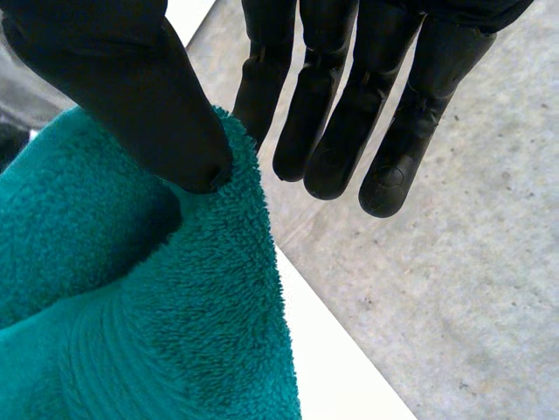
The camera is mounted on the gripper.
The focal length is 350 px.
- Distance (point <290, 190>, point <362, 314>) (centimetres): 29.7
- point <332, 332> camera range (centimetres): 64.9
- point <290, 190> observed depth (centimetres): 76.3
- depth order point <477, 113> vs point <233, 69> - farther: point <233, 69>
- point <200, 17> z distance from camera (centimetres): 87.5
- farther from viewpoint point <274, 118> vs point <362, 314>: point <274, 118>
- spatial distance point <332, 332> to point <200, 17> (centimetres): 81.4
